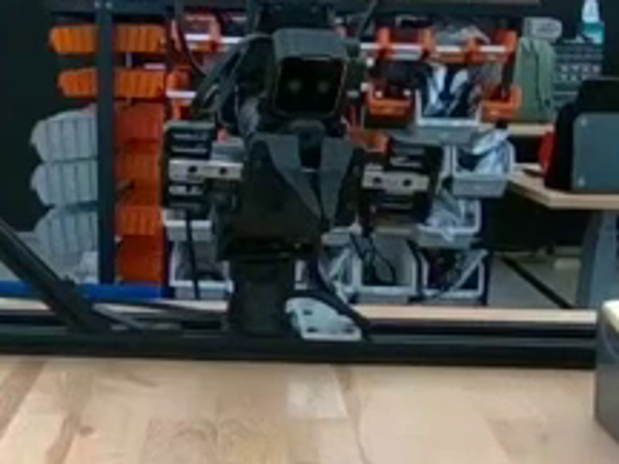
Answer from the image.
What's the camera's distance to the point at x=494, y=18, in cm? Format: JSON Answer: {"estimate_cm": 231.9}
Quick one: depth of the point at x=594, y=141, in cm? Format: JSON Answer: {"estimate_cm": 227.8}
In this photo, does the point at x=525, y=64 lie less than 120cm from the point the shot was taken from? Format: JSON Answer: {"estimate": false}
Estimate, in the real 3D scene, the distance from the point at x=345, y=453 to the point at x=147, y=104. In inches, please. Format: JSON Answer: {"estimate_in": 84.2}
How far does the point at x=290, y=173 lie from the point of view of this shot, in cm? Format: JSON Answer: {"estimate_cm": 57.9}
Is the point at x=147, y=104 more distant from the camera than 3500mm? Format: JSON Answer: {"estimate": false}
